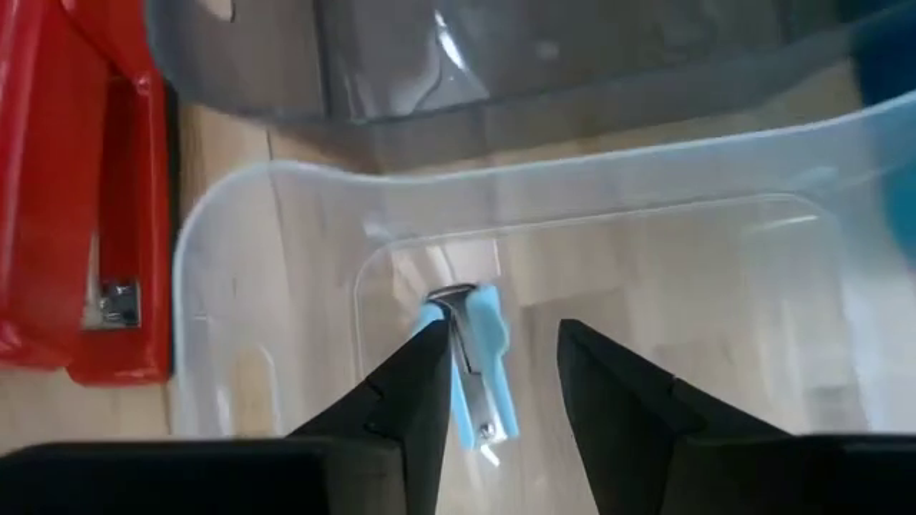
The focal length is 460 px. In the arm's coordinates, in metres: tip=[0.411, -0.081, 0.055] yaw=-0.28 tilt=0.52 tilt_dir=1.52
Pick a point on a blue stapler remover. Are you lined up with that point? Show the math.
Blue stapler remover: at (463, 305)
Spot straight below the gripper: (517, 332)
Offset right in the image ≈ -0.016 m
Offset up in the image ≈ 0.008 m
Image right, in the arm's axes = (cos(yaw), sin(yaw)) = (cos(-0.28), sin(-0.28)) = (0.961, -0.276)
Image up, in the arm's axes = (-sin(yaw), cos(yaw)) = (0.276, 0.961)
Move = offset right * image right + offset up * image up = -0.016 * (0.961, -0.276) + 0.008 * (0.276, 0.961) = (-0.013, 0.012) m
New position = tip + move = (0.411, -0.081) + (-0.013, 0.012) = (0.398, -0.069) m
Length of the move = sqrt((-0.013)^2 + 0.012^2) = 0.018 m
Lined up (within 0.02 m)? 0.018 < 0.02, so yes
